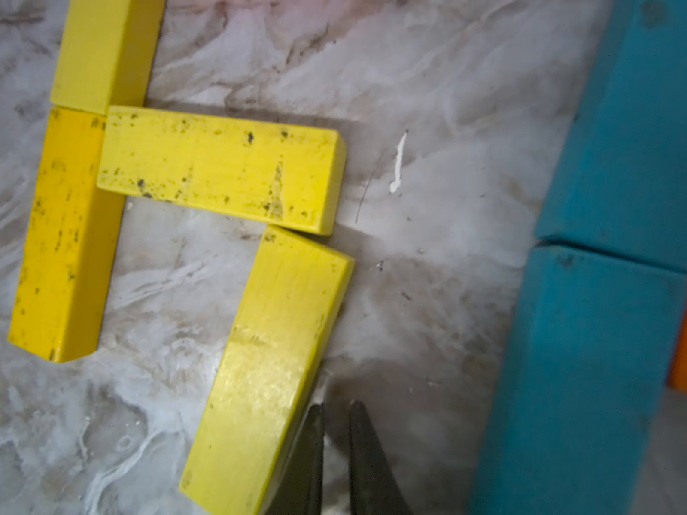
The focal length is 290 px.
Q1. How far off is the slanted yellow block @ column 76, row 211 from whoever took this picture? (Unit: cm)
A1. It's roughly 10.9 cm from the lens.

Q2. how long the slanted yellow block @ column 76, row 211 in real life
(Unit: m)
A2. Looks like 0.089 m.

